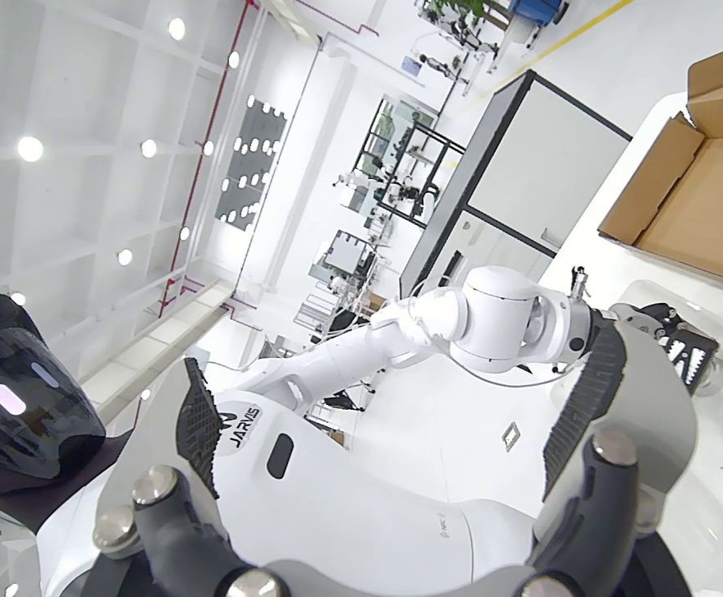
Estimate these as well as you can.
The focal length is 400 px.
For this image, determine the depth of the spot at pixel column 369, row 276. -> 178 inches
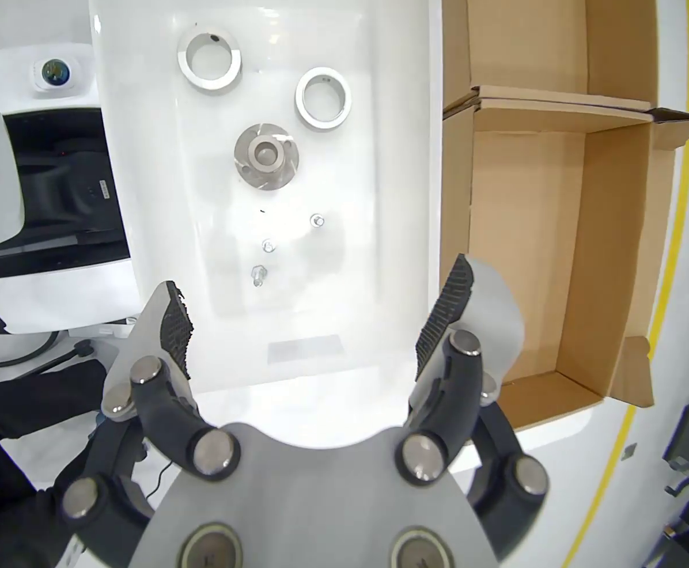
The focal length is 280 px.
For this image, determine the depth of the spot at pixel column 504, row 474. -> 3 inches
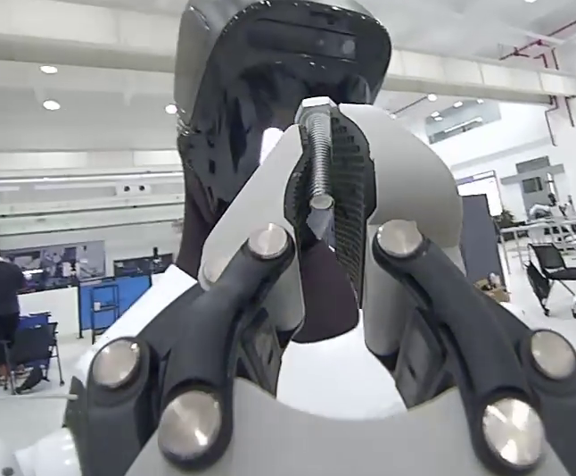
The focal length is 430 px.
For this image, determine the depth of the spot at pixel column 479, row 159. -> 229 inches
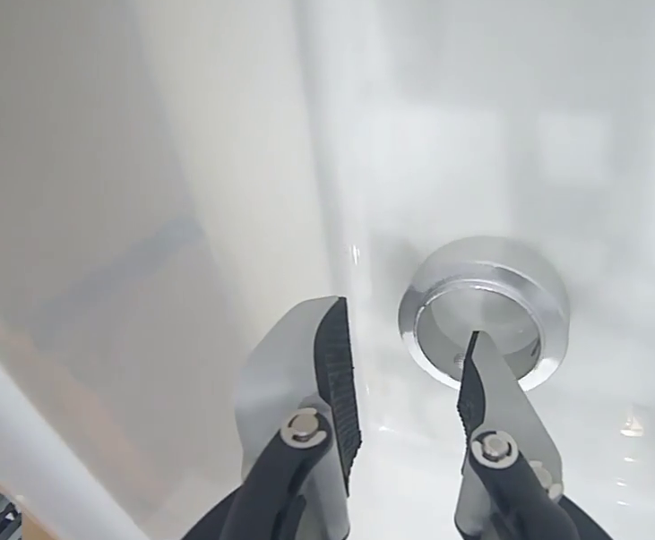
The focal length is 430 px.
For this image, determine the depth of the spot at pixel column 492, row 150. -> 4 inches
